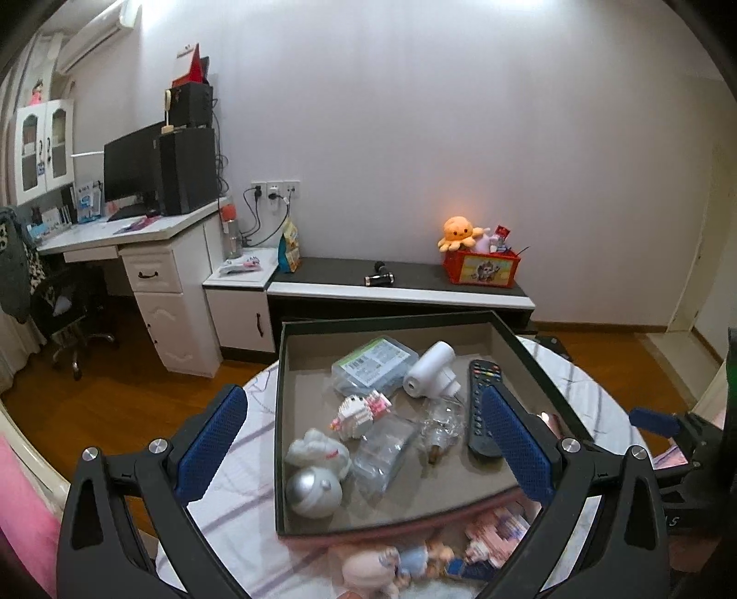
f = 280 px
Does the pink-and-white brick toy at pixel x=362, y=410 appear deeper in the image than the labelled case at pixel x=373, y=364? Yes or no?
no
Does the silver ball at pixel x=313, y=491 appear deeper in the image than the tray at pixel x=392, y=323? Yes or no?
no
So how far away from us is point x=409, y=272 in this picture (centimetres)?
131.6cm
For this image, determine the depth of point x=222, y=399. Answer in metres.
0.089m
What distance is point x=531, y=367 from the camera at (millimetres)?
281mm
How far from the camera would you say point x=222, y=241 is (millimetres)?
1228mm
